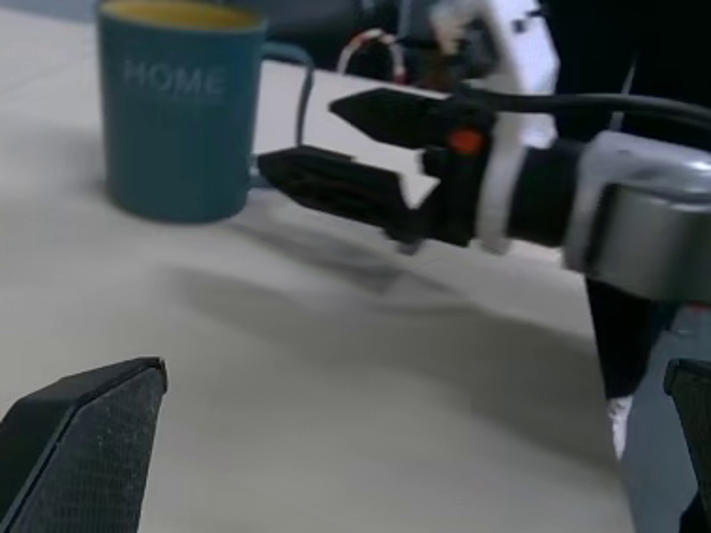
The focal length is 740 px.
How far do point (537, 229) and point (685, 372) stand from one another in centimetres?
21.6

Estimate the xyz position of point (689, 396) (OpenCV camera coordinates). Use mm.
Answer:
(45, 18, 98)

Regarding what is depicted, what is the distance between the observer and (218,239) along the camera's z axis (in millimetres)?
370

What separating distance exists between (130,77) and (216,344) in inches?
5.35

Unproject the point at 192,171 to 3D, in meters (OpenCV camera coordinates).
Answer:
(-0.079, -0.046, 0.364)

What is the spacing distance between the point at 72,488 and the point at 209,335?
22.8 cm

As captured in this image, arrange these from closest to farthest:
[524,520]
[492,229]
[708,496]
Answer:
[708,496] < [524,520] < [492,229]

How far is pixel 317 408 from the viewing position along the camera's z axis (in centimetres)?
26.5

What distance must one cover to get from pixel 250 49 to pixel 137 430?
28.8 centimetres

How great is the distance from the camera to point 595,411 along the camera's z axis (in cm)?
29.3

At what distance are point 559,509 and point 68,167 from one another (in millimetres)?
320

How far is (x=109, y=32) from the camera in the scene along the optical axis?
34.1 cm

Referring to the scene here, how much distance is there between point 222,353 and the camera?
285 mm

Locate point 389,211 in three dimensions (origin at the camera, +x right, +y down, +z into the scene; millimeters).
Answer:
(15, -24, 327)

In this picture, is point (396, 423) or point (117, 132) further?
point (117, 132)

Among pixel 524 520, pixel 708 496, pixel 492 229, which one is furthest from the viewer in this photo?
pixel 492 229

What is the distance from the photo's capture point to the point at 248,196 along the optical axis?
421mm

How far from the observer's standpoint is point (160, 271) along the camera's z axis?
1.094ft

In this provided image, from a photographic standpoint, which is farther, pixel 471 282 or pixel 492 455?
pixel 471 282

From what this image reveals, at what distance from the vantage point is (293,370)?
0.930 feet

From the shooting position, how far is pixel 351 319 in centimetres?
32.2

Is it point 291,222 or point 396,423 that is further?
point 291,222

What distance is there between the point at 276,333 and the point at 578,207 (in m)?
0.13
